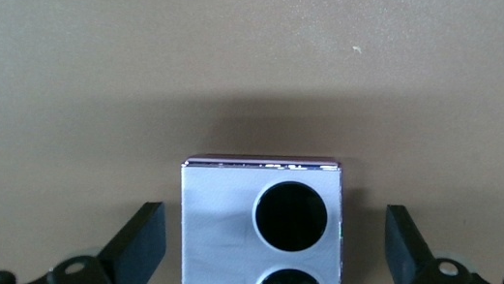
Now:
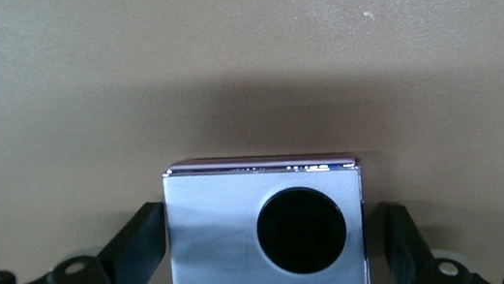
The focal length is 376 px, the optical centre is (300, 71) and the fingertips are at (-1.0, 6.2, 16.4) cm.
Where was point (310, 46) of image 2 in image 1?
[308, 69]
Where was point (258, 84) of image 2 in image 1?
[264, 97]
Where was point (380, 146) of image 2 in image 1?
[358, 154]
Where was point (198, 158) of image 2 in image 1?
[210, 153]
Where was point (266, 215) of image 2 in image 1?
[263, 202]
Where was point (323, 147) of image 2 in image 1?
[312, 152]
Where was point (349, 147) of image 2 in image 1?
[333, 153]
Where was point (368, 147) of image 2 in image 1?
[348, 154]
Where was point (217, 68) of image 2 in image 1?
[231, 81]
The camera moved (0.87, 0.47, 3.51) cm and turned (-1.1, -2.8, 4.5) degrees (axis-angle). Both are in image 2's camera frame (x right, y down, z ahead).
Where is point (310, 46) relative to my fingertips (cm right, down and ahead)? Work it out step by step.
In image 1: (308, 69)
Lens distortion: small
Corrected for the turn = (308, 69) rotated by (1.1, 2.8, -4.5) degrees = (326, 60)
Parallax in x = 326 - 310 = 16 px
Pixels from centre = 326 - 300 = 26 px
Depth = (focal length · move right - pixels from centre · move ahead) / parallax = (376 · 0.87 - 26 · 3.51) / 16 = (327.12 - 91.26) / 16 = 235.86 / 16 = 14.7 cm
Right of the camera = (x - centre x) · depth / focal length = (310 - 300) · 14.7 / 376 = 0.4 cm
Down from the camera = (y - centre y) · depth / focal length = (46 - 71) · 14.7 / 376 = -1.0 cm
From the fingertips = (right, down, depth) - fingertips = (0.4, -1.0, 14.7) - (-1.0, 6.2, 16.4) = (1.4, -7.2, -1.7) cm
Is that point where the fingertips would close? no
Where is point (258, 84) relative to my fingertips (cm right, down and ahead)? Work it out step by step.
In image 1: (264, 97)
Lens distortion: small
Corrected for the turn = (264, 97) rotated by (1.1, 2.8, -4.5) degrees = (284, 92)
Parallax in x = 284 - 258 = 26 px
Pixels from centre = 284 - 300 = -16 px
Depth = (focal length · move right - pixels from centre · move ahead) / parallax = (376 · 0.87 - (-16) · 3.51) / 26 = (327.12 - (-56.16)) / 26 = 383.28 / 26 = 14.7 cm
Right of the camera = (x - centre x) · depth / focal length = (258 - 300) · 14.7 / 376 = -1.6 cm
Down from the camera = (y - centre y) · depth / focal length = (84 - 71) · 14.7 / 376 = 0.5 cm
From the fingertips = (right, down, depth) - fingertips = (-1.6, 0.5, 14.7) - (-1.0, 6.2, 16.4) = (-0.6, -5.7, -1.7) cm
Is that point where the fingertips would close? no
